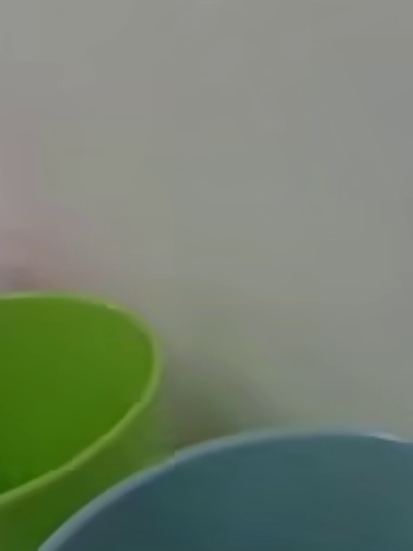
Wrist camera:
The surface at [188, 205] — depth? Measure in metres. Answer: 0.406 m
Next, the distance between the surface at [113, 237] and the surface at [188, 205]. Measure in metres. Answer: 0.067 m
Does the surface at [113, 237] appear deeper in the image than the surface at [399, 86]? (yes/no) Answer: yes
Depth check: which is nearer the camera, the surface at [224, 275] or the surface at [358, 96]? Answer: the surface at [358, 96]
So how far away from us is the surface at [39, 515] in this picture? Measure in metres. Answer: 0.291 m
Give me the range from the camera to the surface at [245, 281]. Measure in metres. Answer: 0.399 m
